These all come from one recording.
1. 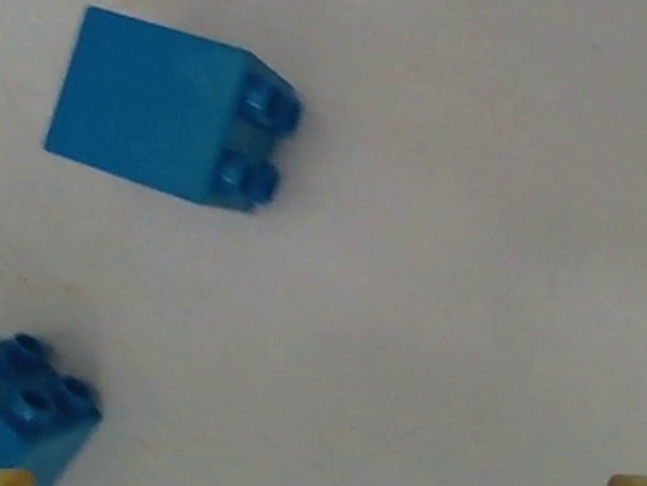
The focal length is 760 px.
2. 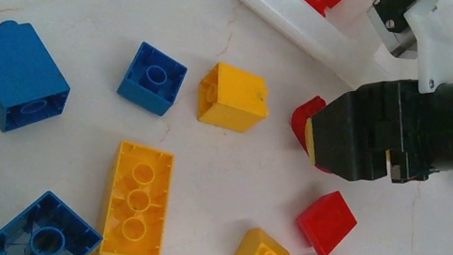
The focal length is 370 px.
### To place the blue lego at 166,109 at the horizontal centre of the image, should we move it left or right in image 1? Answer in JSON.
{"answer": "right"}

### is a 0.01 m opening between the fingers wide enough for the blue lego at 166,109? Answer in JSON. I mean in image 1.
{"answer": false}

